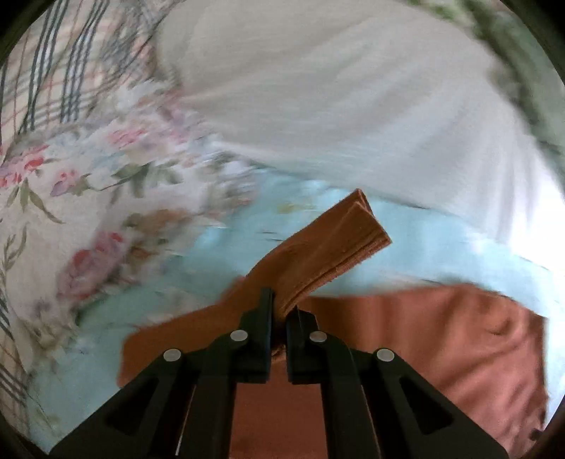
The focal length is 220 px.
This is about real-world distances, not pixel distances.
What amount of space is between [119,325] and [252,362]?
0.612 ft

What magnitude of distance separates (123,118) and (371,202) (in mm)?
382

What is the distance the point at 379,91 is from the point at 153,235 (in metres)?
0.340

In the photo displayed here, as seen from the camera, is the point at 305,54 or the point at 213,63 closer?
the point at 305,54

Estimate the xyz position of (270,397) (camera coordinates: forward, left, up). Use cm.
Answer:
(12.1, 0.5, -11.0)

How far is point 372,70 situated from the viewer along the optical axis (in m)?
0.207

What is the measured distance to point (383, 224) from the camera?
0.951 ft

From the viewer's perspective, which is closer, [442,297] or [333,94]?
[442,297]

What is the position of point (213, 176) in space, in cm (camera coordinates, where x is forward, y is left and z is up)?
(28.0, 8.8, 8.3)

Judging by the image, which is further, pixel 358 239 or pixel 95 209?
pixel 95 209

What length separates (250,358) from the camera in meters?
0.069

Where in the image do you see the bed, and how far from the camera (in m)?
(441,244), 0.277 m

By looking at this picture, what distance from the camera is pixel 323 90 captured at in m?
0.247

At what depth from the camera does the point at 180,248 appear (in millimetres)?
237

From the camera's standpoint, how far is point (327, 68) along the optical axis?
0.223 m

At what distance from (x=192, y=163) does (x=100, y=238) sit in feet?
0.480

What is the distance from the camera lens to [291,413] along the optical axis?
4.44 inches

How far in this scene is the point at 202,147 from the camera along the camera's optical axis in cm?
28.3
